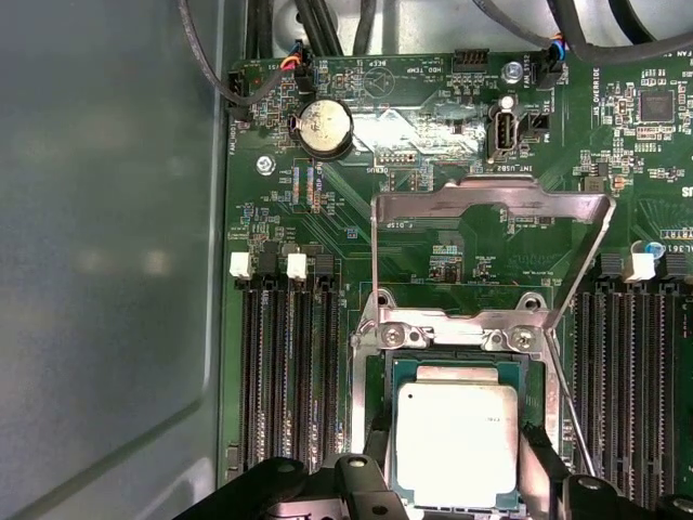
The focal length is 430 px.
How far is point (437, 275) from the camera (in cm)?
16.1
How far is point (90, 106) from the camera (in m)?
0.097
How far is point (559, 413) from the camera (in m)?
0.154
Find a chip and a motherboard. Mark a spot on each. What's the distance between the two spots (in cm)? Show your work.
Chip: pixel (655, 103), depth ≈ 15.5 cm
Motherboard: pixel (354, 140), depth ≈ 16.6 cm
Offset in the image plane ≈ 11.0 cm
Depth offset = 16.6 − 15.5 = 1.1 cm
Distance = √(offset in the image plane² + depth offset²) = √(11.0² + 1.1²) = 11.1 cm
